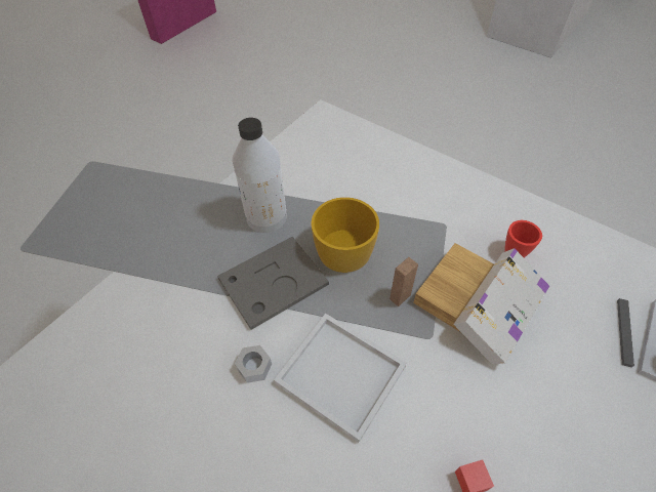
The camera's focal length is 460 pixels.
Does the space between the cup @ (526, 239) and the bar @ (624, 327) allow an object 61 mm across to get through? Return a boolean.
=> true
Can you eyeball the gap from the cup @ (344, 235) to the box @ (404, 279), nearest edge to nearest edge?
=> 56 mm
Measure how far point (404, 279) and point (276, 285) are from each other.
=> 186 mm
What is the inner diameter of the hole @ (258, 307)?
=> 19 mm
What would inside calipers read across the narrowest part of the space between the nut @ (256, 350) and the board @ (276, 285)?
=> 33 mm
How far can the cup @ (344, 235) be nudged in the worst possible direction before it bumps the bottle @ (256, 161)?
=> 60 mm
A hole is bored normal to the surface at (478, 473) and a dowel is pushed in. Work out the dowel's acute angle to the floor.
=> 90 degrees
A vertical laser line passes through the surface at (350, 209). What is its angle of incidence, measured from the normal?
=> 85 degrees
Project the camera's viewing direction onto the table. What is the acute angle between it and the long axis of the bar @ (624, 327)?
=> 18 degrees
